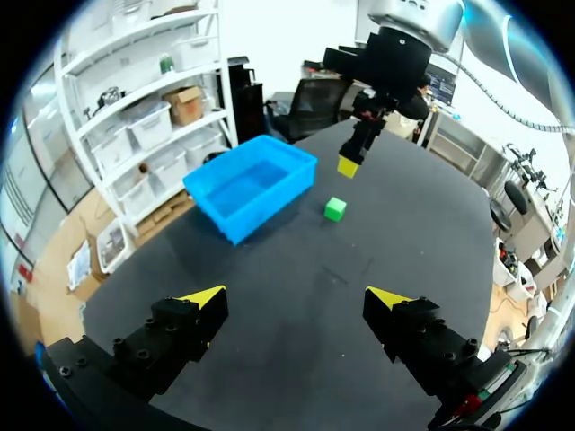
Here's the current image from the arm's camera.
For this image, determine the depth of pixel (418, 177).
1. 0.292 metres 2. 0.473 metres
2.
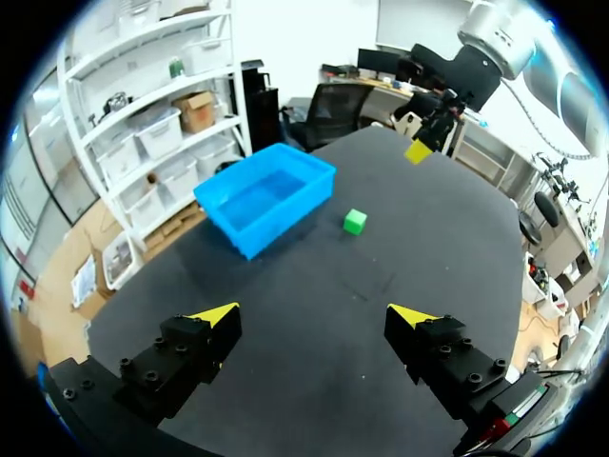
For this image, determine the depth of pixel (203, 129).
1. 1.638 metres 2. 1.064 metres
2.
